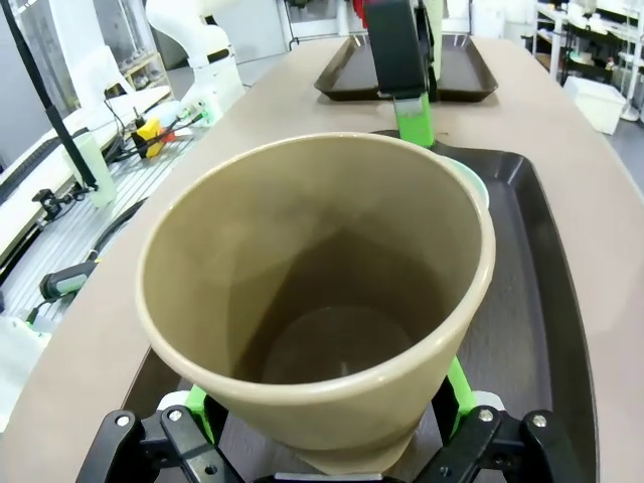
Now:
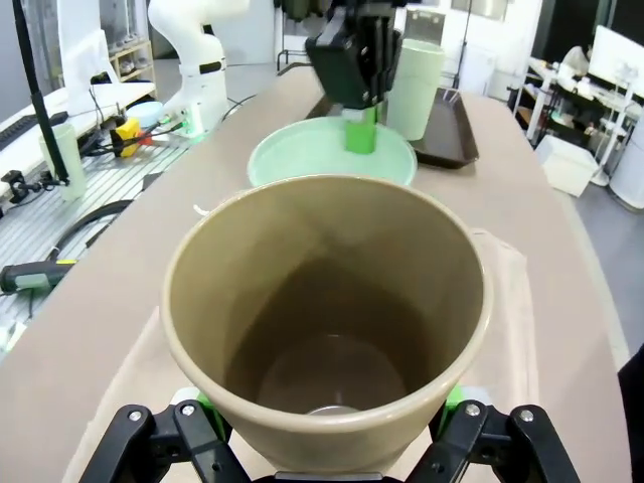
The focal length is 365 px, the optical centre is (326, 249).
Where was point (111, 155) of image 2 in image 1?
[137, 157]
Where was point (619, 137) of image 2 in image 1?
[640, 69]
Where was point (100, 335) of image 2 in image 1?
[135, 307]
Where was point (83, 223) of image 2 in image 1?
[118, 224]
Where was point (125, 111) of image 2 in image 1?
[144, 115]
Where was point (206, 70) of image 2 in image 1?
[215, 59]
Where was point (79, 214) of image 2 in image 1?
[114, 216]
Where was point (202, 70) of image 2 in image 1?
[211, 60]
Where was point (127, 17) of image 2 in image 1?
[131, 34]
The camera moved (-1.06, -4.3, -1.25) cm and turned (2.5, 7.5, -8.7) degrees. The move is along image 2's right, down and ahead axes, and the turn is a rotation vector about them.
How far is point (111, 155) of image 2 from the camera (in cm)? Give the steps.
Match in image 1: (137, 157)
Lens distortion: too large to triangulate
Depth ~ 80.9 cm
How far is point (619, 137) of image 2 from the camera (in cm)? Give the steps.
Match in image 1: (640, 69)
Lens distortion: too large to triangulate
Depth ~ 227.3 cm
